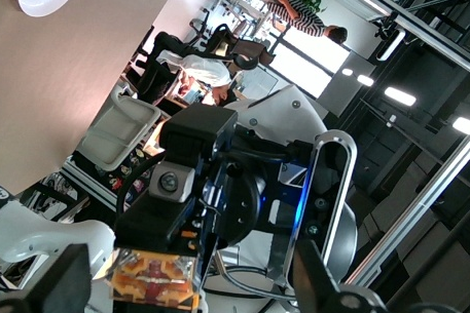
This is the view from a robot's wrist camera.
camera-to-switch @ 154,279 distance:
172 mm
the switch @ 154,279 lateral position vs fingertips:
Left by 18 mm
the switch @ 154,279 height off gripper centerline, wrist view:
Down by 15 mm
